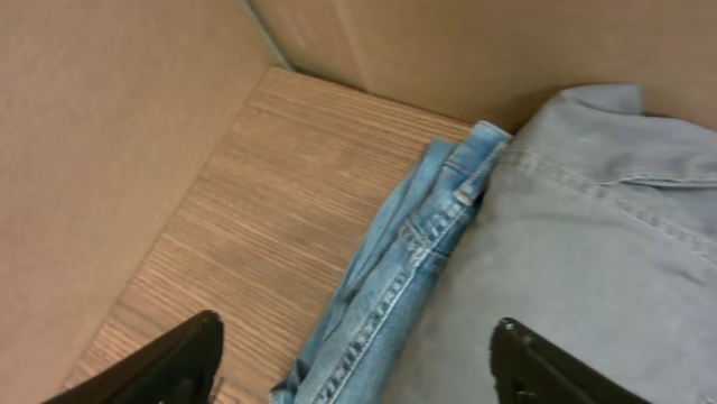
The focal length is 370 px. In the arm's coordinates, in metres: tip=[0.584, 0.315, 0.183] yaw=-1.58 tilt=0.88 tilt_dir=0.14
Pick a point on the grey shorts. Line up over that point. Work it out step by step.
Grey shorts: at (583, 226)
Going straight down, the gripper lands at: (398, 348)
Error right in the image ≈ 0.105 m
Error up in the image ≈ 0.060 m
Image right, in the arm's axes = (cos(yaw), sin(yaw)) = (cos(-1.58), sin(-1.58)) = (-0.009, -1.000)
Image up, in the arm's axes = (-sin(yaw), cos(yaw)) = (1.000, -0.009)
Move = error right × image right + error up × image up = 0.105 × (-0.009, -1.000) + 0.060 × (1.000, -0.009) = (0.059, -0.106) m
New position = tip + move = (0.584, 0.315) + (0.059, -0.106) = (0.643, 0.209) m
Length of the move = √(0.059² + (-0.106)²) = 0.121 m
Lined up to begin with (within 0.02 m)? 0.121 ≥ 0.02, so no
